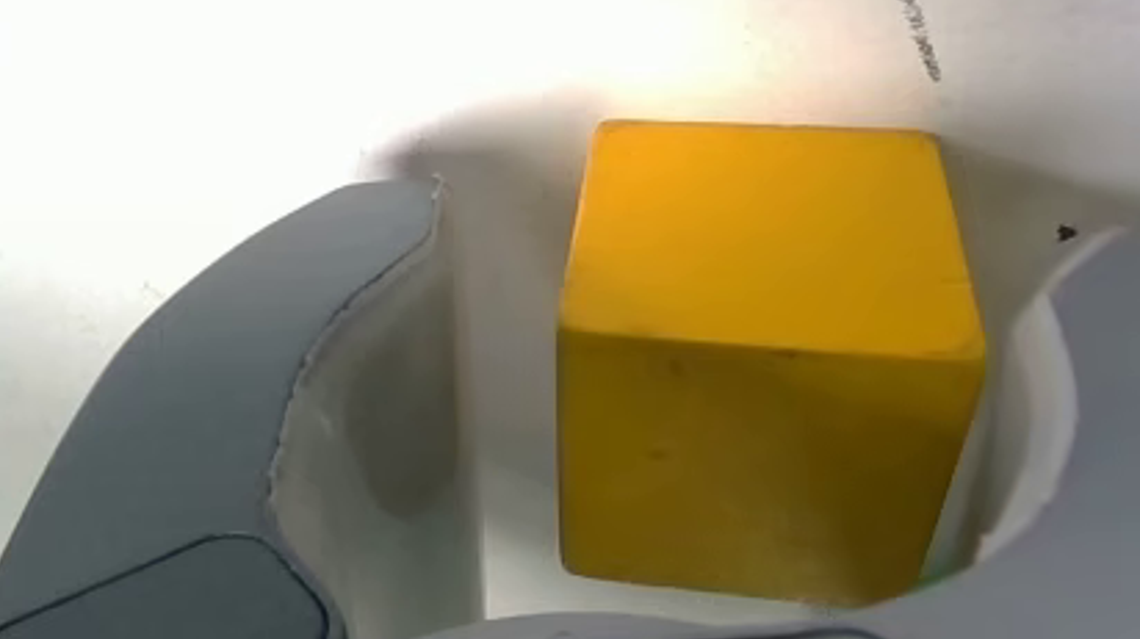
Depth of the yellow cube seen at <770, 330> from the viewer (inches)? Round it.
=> 4 inches
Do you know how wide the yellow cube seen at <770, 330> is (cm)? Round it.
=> 4 centimeters
